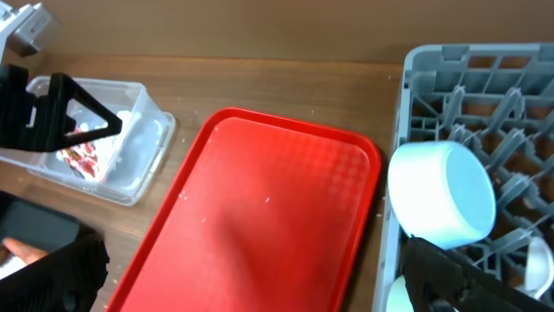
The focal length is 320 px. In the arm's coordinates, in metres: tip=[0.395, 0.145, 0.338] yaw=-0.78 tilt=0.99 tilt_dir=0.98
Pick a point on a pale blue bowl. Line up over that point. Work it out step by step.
Pale blue bowl: pixel (441, 195)
Where the gripper would land: (333, 305)
Offset right in the picture ≈ 0.116 m
Offset up in the picture ≈ 0.084 m
Picture right, in the arm's axes = (cos(yaw), sin(yaw)) = (cos(-0.78), sin(-0.78)) = (0.711, -0.703)
Picture up, in the arm's axes = (-sin(yaw), cos(yaw)) = (0.703, 0.711)
Move = offset right * picture right + offset up * picture up = 0.116 * (0.711, -0.703) + 0.084 * (0.703, 0.711) = (0.142, -0.022) m
Goal = tip + move = (0.395, 0.145) + (0.142, -0.022) = (0.537, 0.123) m
Distance to move = sqrt(0.142^2 + (-0.022)^2) = 0.144 m
Lined up before the move (within 0.02 m)? 0.144 >= 0.02, so no
